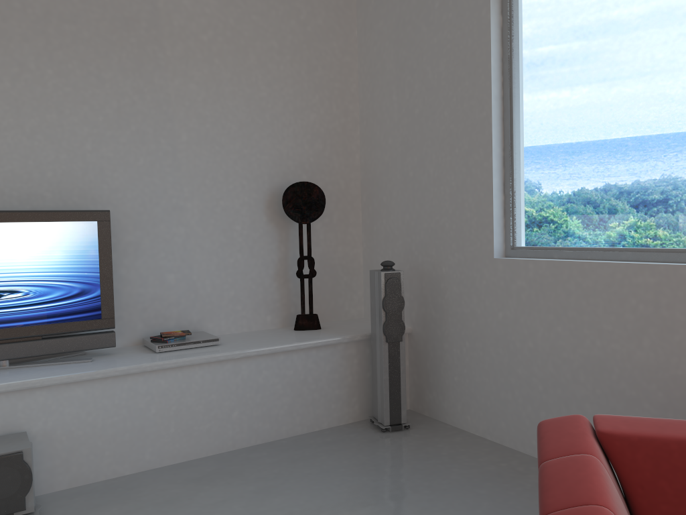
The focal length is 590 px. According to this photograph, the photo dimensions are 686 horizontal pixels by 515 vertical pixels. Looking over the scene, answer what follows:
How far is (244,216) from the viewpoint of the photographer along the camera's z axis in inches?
177

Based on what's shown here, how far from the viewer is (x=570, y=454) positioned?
1.81 metres

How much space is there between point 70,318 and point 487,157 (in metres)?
2.79

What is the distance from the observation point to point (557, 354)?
3431 mm

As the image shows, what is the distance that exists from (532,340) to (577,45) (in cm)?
172

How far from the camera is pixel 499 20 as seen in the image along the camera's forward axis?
12.4 feet

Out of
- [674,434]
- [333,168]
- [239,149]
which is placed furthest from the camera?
[333,168]

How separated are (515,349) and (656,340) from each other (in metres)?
0.92

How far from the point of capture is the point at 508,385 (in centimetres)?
375

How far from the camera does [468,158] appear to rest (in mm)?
3957

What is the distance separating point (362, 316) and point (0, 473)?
2.93 meters

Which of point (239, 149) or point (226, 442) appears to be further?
point (239, 149)

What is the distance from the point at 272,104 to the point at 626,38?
2510 mm

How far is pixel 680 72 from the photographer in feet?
9.50

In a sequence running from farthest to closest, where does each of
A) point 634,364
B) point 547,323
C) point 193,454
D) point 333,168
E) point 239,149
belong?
point 333,168 → point 239,149 → point 193,454 → point 547,323 → point 634,364

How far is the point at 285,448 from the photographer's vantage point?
152 inches

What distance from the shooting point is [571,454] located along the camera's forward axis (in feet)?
5.94

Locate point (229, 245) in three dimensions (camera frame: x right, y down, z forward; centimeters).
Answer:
(-85, -9, 443)

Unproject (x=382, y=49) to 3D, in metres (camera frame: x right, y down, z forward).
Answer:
(0.31, -1.65, 4.71)

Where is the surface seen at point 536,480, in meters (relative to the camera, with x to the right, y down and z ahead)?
(1.07, 1.23, 3.27)

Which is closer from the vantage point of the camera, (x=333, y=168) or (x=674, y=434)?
(x=674, y=434)

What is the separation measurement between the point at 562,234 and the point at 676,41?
3.78 ft

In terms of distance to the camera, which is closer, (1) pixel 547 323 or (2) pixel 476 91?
(1) pixel 547 323
